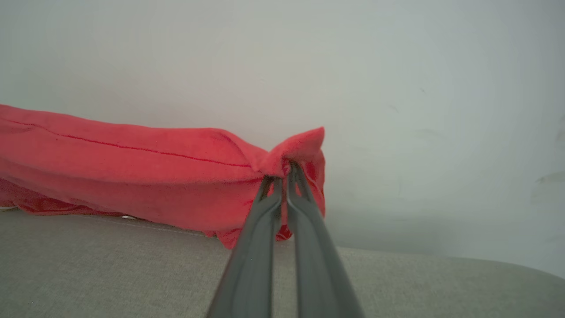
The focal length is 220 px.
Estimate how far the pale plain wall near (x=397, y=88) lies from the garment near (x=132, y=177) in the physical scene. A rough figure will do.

26 cm

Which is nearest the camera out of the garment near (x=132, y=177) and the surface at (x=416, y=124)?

the garment near (x=132, y=177)

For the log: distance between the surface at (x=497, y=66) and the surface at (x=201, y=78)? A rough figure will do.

32 cm

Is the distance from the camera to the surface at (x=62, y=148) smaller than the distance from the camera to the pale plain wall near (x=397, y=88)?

yes

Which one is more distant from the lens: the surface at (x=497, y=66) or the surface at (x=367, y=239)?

the surface at (x=367, y=239)

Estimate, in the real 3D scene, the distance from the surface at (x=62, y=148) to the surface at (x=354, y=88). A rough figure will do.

28 cm

